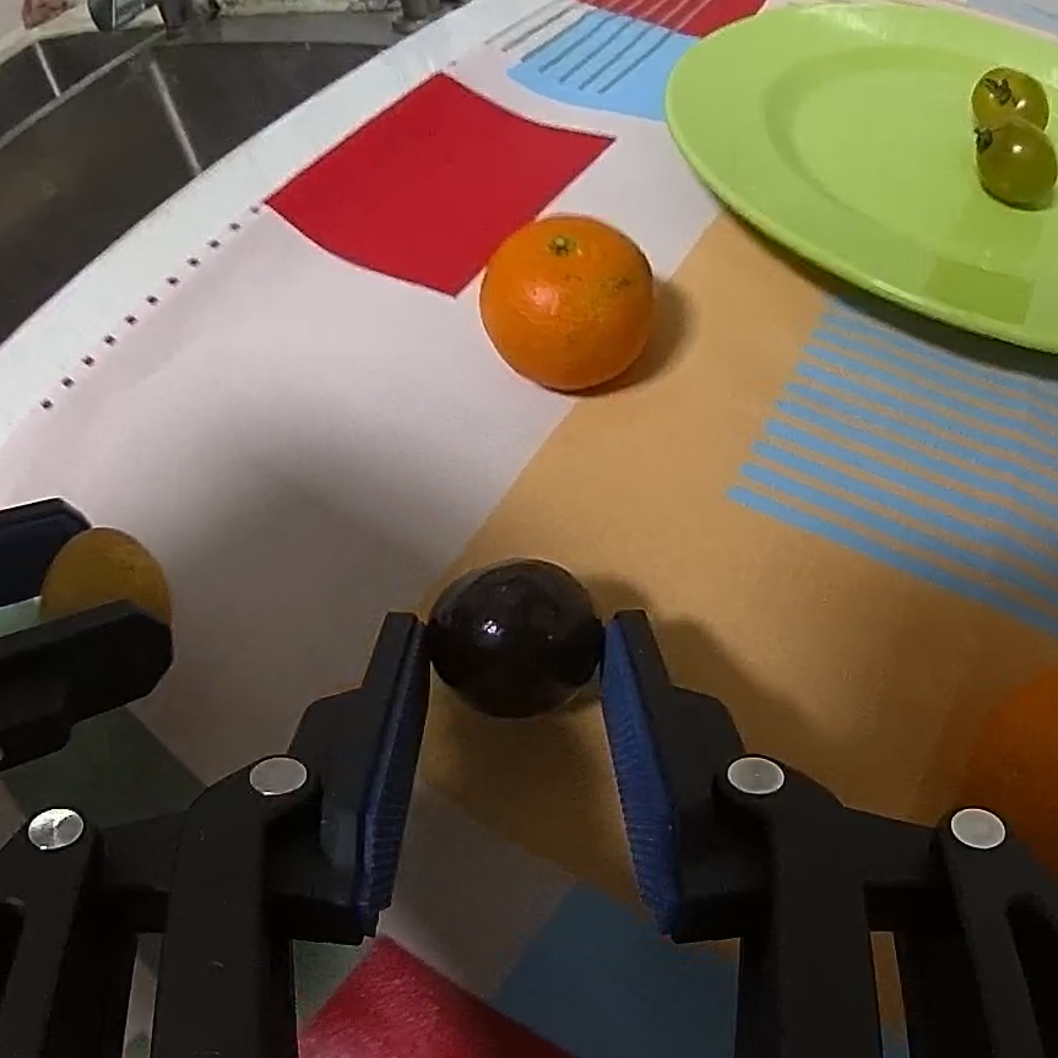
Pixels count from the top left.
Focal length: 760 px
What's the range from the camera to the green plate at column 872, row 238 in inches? 7
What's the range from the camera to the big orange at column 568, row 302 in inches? 6
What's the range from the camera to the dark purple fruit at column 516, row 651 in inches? 4
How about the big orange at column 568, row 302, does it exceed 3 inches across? No
